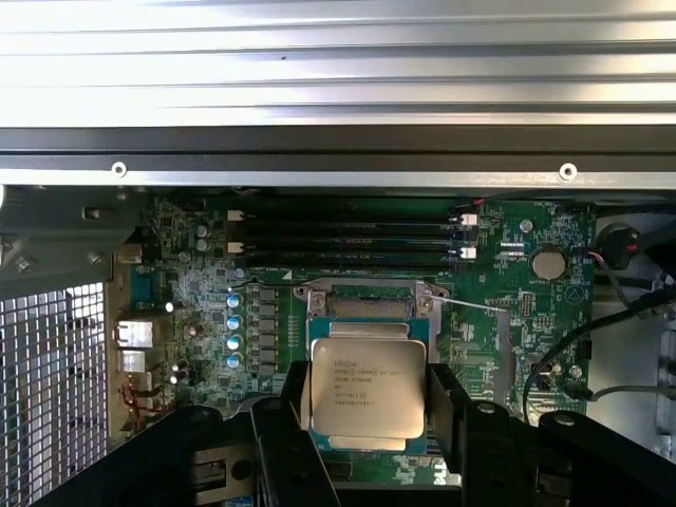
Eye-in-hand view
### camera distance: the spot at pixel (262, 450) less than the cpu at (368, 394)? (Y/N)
Y

